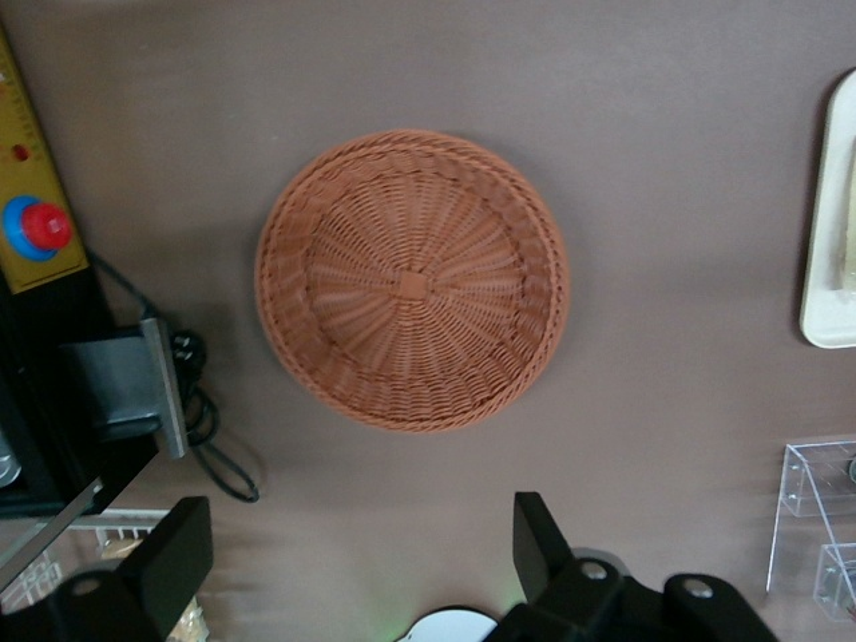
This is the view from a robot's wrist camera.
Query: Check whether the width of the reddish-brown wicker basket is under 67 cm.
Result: Yes
